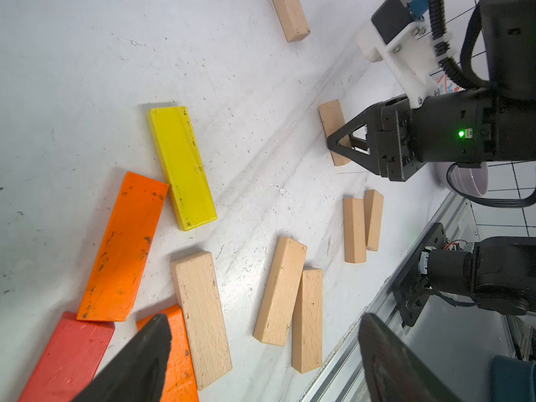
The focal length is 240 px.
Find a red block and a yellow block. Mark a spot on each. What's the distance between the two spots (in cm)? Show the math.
Red block: pixel (77, 345), depth ≈ 14.1 cm
Yellow block: pixel (169, 121), depth ≈ 18.4 cm
Difference in the image plane ≈ 13.8 cm
Depth difference = 18.4 − 14.1 = 4.3 cm
Total distance = √(difference in the image plane² + depth difference²) = √(13.8² + 4.3²) = 14.5 cm
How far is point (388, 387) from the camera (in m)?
0.07
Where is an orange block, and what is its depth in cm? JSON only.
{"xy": [125, 246], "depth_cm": 16.0}
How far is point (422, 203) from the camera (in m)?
0.45
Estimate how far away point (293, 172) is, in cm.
27.1
